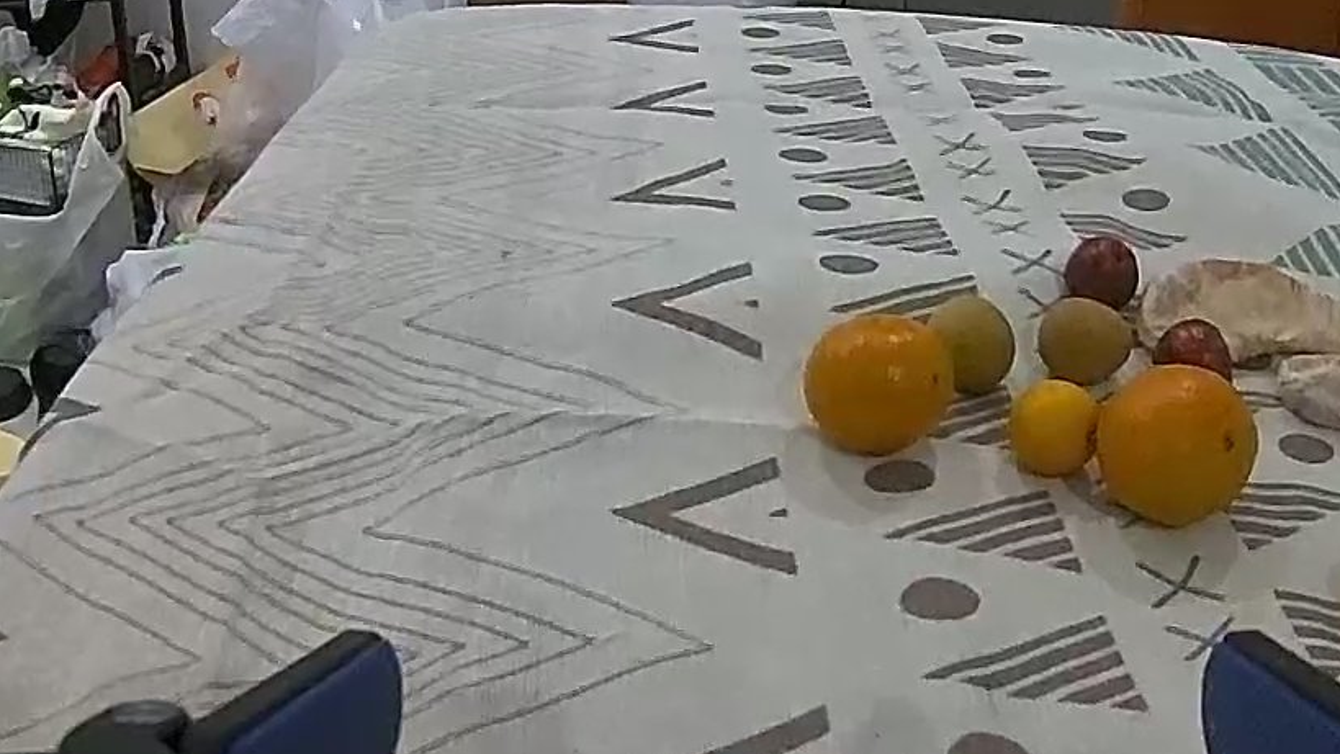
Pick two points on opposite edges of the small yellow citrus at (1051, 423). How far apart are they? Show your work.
Actual span ≈ 2.6 cm
Opposite edges: (1042, 478), (1059, 381)
Apparent span = √((1059 - 1042)² + (478 - 381)²) = 98 px
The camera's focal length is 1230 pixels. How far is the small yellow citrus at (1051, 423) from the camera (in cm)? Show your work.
Depth = focal length · actual span / apparent span = 1230 · 2.6 / 98 = 32.6 cm
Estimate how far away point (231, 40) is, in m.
1.548
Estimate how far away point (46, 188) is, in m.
1.415
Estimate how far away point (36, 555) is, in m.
0.255
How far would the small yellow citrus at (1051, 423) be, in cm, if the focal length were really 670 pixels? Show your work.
Depth = focal length · actual span / apparent span = 670 · 2.6 / 98 = 17.8 cm
